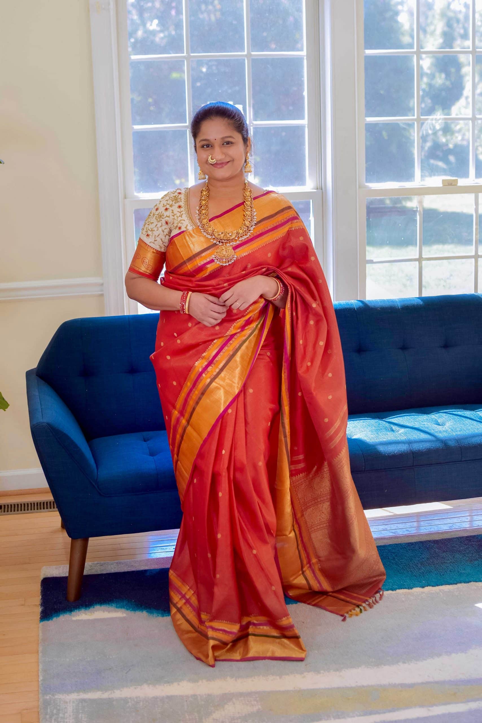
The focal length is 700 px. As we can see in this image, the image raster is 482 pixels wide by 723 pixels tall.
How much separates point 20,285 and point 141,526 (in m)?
1.39

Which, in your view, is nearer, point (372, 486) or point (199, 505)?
point (199, 505)

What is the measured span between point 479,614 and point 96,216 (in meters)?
2.27

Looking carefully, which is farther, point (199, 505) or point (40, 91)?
point (40, 91)

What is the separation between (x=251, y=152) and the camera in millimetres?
2664

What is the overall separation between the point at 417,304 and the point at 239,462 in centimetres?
142

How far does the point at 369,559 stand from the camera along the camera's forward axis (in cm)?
232

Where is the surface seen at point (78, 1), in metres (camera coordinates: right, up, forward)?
(-0.71, 1.58, 3.08)

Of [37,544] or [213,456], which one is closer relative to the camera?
[213,456]

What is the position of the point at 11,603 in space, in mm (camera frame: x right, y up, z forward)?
(-785, -829, 2400)

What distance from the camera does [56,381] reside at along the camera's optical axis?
2830mm

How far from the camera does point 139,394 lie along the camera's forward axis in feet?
9.52

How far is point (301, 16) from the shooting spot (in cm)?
333

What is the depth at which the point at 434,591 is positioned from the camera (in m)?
2.35

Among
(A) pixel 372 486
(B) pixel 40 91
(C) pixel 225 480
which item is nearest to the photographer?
(C) pixel 225 480

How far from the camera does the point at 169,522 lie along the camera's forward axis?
7.91ft

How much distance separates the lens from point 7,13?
3.04 m

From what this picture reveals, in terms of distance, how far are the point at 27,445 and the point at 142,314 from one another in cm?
93

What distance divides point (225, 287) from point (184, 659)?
1.11m

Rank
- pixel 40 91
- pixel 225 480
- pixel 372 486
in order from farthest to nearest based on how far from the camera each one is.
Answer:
1. pixel 40 91
2. pixel 372 486
3. pixel 225 480

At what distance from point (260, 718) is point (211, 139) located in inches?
64.6

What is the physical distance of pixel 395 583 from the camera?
94.9 inches

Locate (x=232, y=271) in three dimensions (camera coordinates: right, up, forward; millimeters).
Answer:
(-27, 281, 2193)
